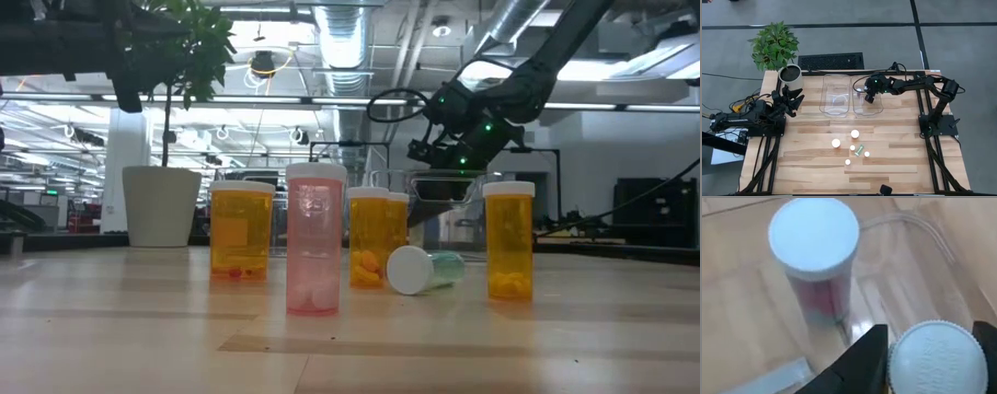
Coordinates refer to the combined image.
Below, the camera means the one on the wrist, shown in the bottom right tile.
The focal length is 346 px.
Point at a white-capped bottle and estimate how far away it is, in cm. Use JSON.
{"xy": [936, 371], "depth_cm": 8.4}
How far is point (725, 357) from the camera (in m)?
0.150
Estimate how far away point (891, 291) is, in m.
0.172
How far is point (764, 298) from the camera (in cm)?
16.3
